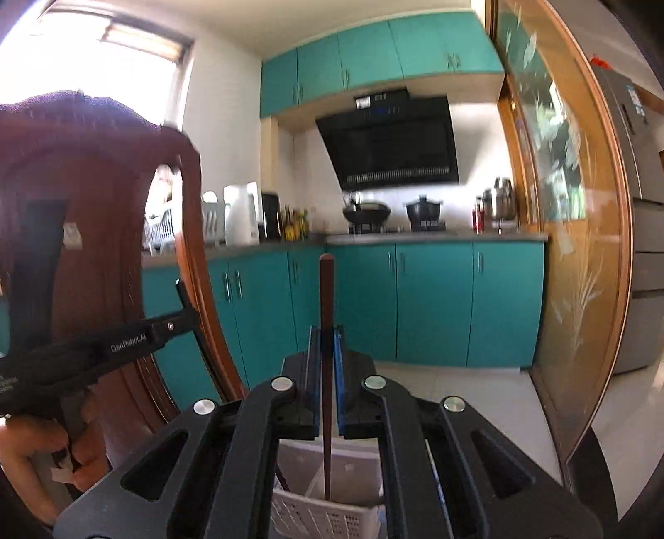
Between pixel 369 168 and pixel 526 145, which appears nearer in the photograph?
pixel 526 145

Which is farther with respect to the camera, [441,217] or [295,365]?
[441,217]

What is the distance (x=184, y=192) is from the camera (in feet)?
1.045

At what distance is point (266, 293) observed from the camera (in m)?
1.027

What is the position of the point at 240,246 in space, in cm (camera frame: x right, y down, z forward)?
(-32.6, -8.7, 89.9)

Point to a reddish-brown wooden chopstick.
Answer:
[325,373]

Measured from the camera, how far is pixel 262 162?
5.705 feet

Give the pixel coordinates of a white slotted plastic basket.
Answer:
(315, 513)

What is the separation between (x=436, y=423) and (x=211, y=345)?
0.337 m

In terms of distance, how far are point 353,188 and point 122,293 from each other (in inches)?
70.19

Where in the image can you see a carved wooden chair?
[103, 232]

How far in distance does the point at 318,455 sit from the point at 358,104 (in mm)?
1885

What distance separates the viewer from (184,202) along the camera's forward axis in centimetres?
31.7

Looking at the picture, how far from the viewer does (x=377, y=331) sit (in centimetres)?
142.8

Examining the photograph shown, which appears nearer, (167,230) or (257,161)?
(167,230)

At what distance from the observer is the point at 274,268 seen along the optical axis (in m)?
1.082

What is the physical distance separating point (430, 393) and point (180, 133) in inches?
54.78

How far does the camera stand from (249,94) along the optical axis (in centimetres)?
157.1

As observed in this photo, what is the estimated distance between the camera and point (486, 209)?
141.3 centimetres

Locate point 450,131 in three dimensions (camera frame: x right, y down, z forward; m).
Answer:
(0.767, -0.873, 1.307)
